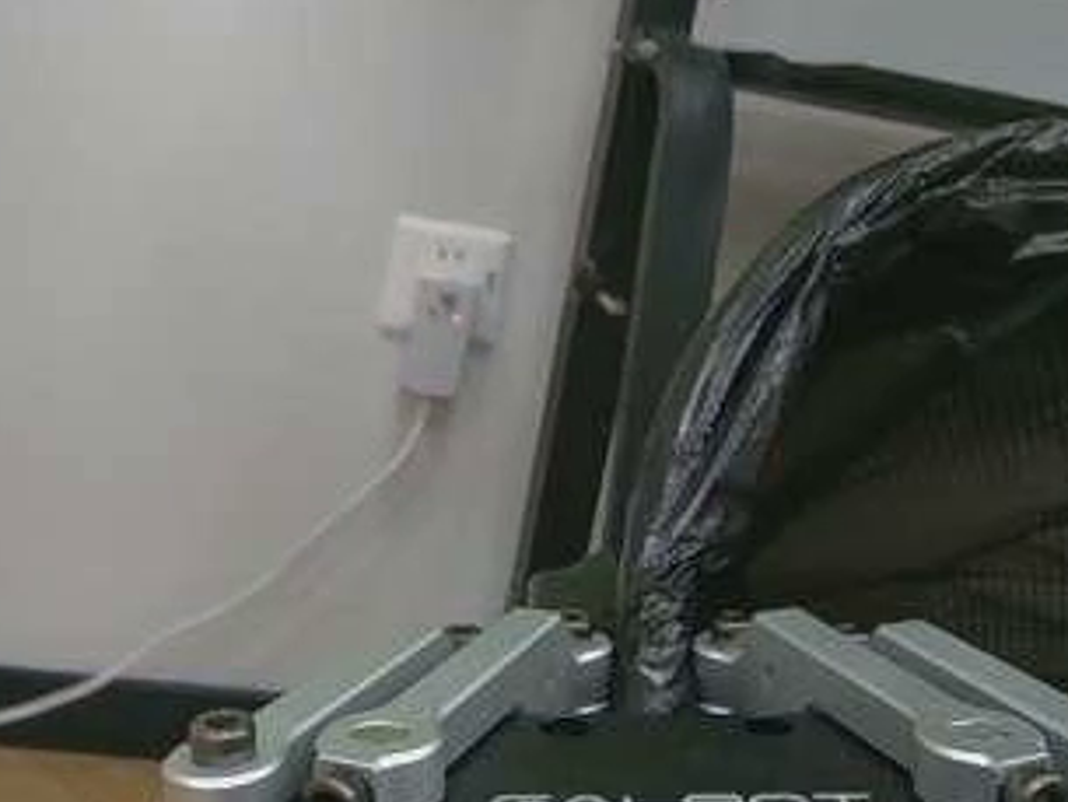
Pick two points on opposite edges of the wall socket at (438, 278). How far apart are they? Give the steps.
Real span: about 8.3 cm
Endpoints: (386, 273), (501, 285)
Apparent span = sqrt((501 - 386)^2 + (285 - 273)^2) = 116 px
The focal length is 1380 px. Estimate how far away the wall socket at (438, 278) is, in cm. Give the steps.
Depth = focal length * real span / apparent span = 1380 * 8.3 / 116 = 98.7 cm
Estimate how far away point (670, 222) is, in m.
0.748
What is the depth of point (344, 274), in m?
0.989
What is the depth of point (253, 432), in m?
0.999
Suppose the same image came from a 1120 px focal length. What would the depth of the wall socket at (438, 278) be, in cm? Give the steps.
Depth = focal length * real span / apparent span = 1120 * 8.3 / 116 = 80.1 cm
